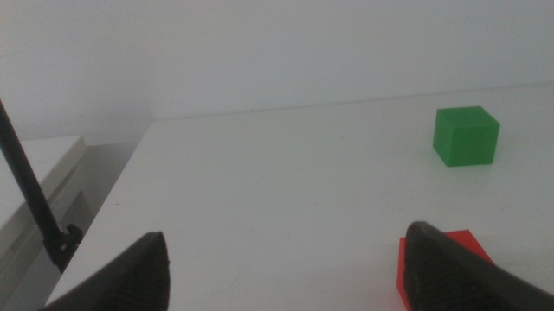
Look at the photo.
Is the thin black rod left or right of the gripper, and by how much?
A. right by 26.8 cm B. left by 26.8 cm
B. left by 26.8 cm
How far in front of the tool tip does the thin black rod sit along the tool axis, ignoring sideways offset?
A. 28.8 cm B. 19.0 cm
A. 28.8 cm
Given the gripper's current pointing direction, how far ahead of the fingertips is the green cube?
A. 55.7 cm B. 31.0 cm
B. 31.0 cm
